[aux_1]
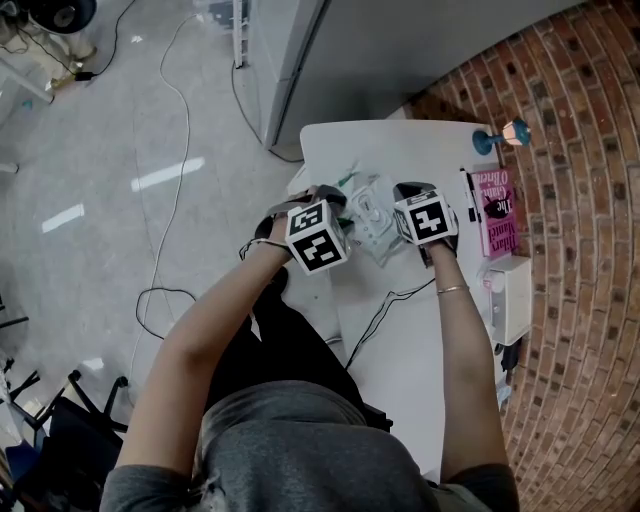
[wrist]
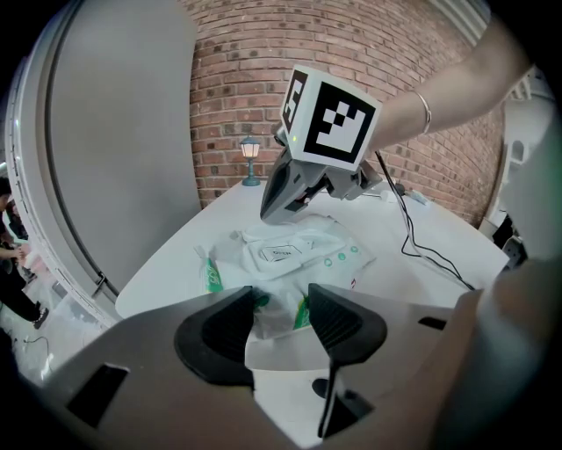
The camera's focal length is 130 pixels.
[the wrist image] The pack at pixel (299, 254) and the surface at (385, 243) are 212 mm apart.
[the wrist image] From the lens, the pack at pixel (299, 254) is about 114 mm away.
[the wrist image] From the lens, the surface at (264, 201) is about 206 mm away.
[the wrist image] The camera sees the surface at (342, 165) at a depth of 84 mm.
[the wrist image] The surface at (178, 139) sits 363 mm from the camera.
